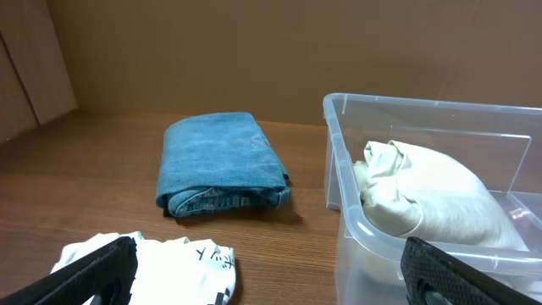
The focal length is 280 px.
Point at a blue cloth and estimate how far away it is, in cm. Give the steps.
Position in the image: (223, 170)
Edge pixels: (160, 169), (276, 156)
Apparent size = sqrt((276 - 160)^2 + (169 - 156)^2) = 117 px
Actual size: about 16.3 cm
Distance = focal length * actual size / apparent size = 280 * 16.3 / 117 = 39.0 cm
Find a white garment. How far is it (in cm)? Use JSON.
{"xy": [185, 274], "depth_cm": 24.3}
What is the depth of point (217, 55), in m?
0.562
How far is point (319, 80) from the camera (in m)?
0.567
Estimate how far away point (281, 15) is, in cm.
51.4
